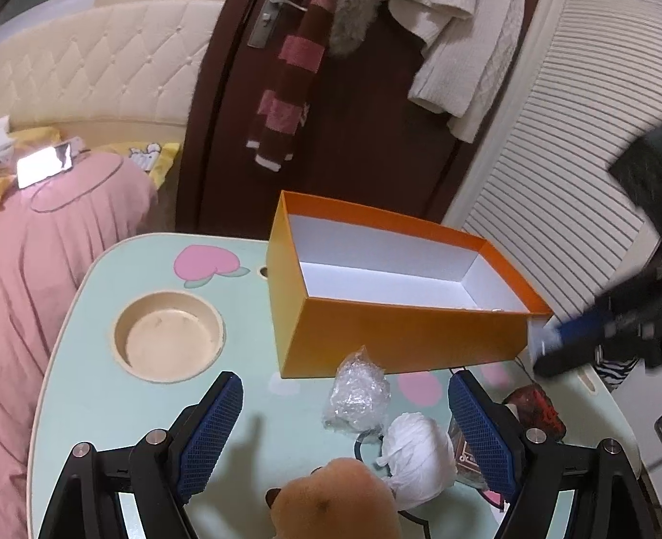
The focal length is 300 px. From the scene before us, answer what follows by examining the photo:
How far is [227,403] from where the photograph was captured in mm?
92

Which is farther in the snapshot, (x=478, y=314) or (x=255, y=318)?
(x=255, y=318)

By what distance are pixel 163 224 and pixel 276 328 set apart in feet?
2.184

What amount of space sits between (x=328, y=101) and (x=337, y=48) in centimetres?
15.1

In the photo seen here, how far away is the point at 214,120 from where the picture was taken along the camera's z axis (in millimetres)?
641

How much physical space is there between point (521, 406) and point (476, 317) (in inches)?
3.47

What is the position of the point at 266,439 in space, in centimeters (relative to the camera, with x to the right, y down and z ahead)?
(-3.6, 8.9, 13.7)

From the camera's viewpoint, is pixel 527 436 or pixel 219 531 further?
pixel 219 531

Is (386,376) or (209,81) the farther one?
(209,81)

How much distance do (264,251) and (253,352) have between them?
0.119 meters

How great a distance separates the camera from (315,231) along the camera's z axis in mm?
261

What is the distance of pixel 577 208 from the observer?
49.8 cm

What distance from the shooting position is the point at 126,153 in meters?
0.542

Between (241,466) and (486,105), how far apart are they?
879mm

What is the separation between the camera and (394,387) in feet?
0.630

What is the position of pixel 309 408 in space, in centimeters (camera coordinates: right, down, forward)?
(-1.3, 8.1, 16.1)

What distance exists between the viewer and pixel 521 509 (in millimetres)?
37

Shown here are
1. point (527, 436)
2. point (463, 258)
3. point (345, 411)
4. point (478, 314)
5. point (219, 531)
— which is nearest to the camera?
point (527, 436)

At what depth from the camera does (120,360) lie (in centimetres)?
14.1

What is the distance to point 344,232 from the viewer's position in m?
0.268

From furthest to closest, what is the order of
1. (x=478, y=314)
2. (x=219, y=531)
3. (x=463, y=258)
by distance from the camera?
(x=463, y=258)
(x=478, y=314)
(x=219, y=531)

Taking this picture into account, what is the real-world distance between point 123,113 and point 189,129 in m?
0.205

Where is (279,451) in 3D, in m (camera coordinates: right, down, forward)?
(-0.028, 0.094, 0.133)
